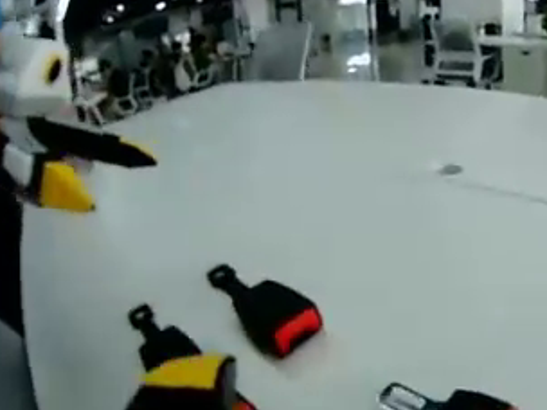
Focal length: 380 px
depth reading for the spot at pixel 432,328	27.6 centimeters.
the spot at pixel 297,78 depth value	161.9 centimeters.
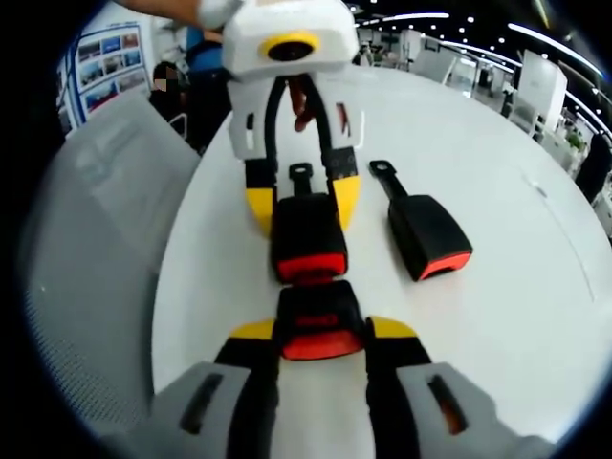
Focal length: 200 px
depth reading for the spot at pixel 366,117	35.0 centimeters.
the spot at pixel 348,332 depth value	10.2 centimeters.
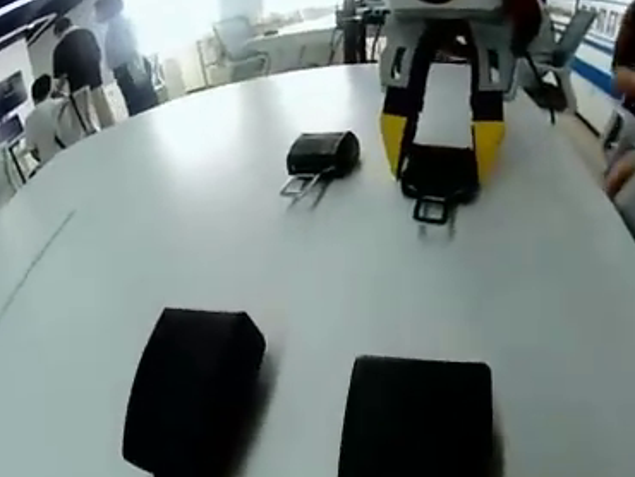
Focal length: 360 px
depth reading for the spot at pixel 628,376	10.9 centimeters.
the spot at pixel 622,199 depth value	21.7 centimeters.
